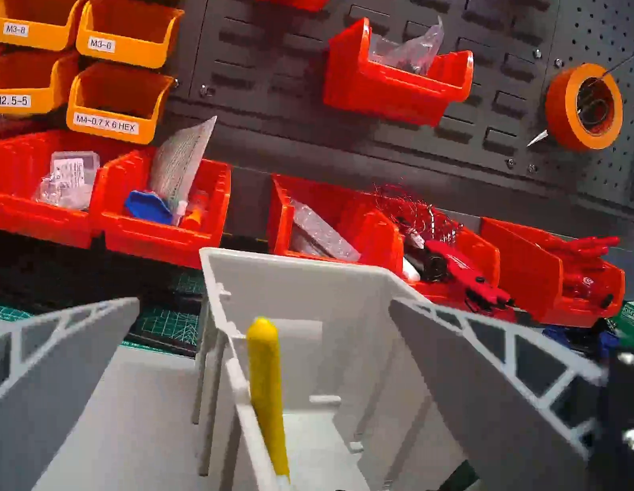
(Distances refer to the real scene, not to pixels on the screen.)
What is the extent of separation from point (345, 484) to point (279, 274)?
5.79 inches

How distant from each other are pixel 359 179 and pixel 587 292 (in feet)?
0.925

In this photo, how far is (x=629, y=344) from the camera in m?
0.611

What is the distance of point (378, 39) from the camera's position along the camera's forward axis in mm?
425

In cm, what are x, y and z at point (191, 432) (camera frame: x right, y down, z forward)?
(-8.5, 13.3, 26.5)

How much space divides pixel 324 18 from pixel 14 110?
0.358 m

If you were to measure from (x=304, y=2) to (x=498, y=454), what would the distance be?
1.385 ft

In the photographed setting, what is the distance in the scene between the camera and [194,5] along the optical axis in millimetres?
395

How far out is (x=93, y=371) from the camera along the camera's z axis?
8.7 centimetres

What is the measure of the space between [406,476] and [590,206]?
0.546 metres

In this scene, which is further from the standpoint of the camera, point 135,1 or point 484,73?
point 484,73

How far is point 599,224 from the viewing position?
60.8 centimetres

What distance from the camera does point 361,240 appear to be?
1.256 ft

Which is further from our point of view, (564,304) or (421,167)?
(421,167)

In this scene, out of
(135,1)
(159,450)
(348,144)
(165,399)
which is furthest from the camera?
(348,144)

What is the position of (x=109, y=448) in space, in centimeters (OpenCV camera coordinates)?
(-12.9, 13.3, 23.0)

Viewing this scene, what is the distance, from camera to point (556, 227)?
59.2cm

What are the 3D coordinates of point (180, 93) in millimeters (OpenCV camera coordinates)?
(-158, -178, 425)

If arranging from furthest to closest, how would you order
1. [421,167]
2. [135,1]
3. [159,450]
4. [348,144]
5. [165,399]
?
[421,167]
[348,144]
[135,1]
[165,399]
[159,450]

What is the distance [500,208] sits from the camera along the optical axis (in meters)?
0.562

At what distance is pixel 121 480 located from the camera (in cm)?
21.3

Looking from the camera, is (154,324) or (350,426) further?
(154,324)

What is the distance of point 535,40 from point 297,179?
377 millimetres
